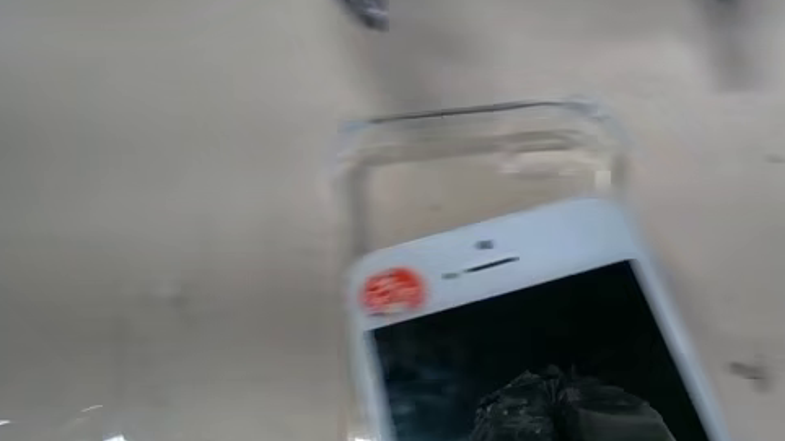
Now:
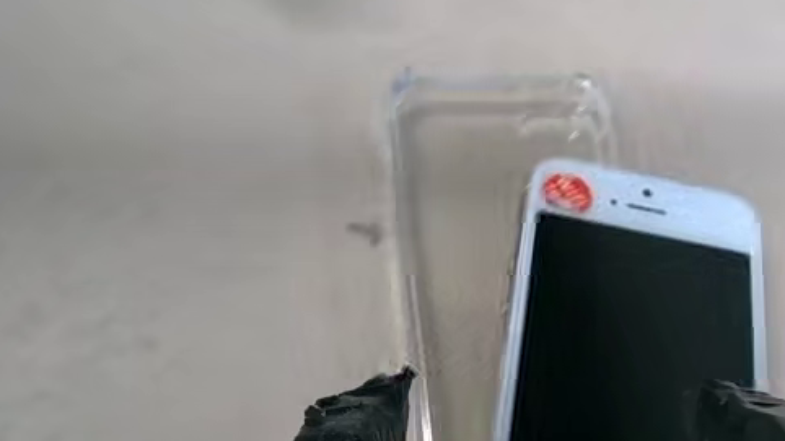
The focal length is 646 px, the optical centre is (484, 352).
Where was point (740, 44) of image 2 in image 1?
out of view
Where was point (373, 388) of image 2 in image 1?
on the gripper
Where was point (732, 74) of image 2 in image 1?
out of view
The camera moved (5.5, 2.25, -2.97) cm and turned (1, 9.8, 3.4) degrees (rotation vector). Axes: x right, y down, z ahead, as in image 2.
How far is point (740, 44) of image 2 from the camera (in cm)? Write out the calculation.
Same point in image 1: out of view, so can't triangulate
Estimated depth ≈ 18.9 cm
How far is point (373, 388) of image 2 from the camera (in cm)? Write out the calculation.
Same point in image 1: it moves with the camera, so can't triangulate
Estimated depth ≈ 9.3 cm
